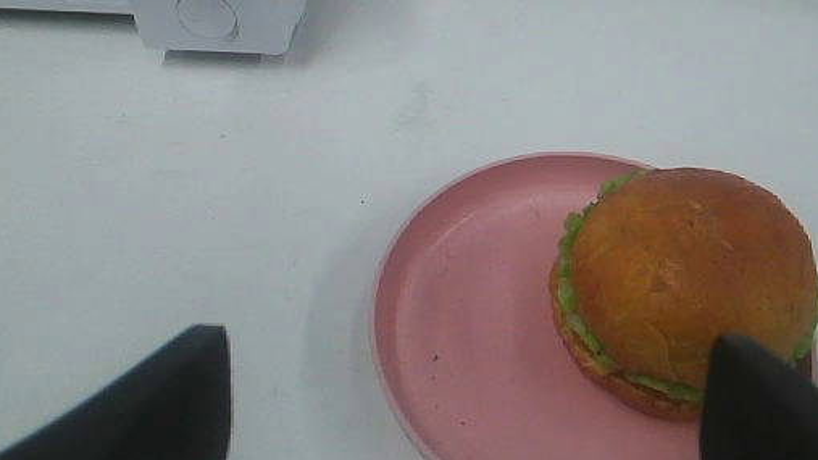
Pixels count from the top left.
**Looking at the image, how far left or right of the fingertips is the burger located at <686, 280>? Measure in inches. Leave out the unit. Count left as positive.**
-3.3

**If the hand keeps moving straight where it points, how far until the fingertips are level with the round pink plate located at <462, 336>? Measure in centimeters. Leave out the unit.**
23.4

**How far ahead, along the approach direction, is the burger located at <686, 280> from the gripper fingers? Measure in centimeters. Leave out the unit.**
17.2

